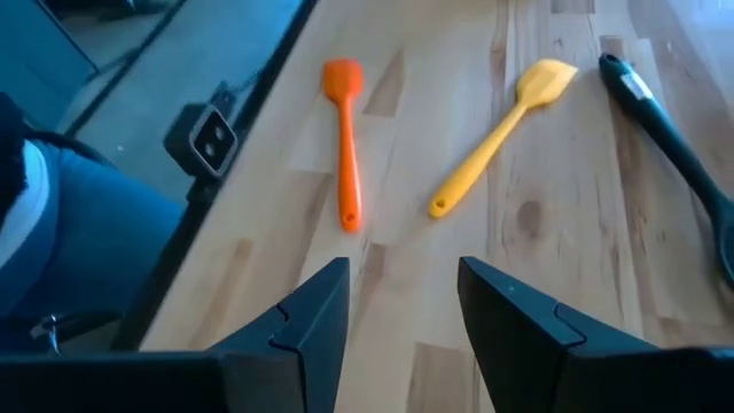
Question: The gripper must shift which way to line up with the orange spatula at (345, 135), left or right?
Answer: left

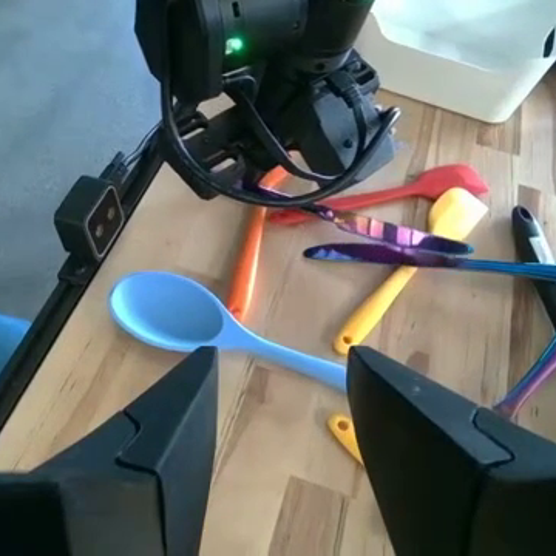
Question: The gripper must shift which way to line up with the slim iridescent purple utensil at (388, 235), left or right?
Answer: right

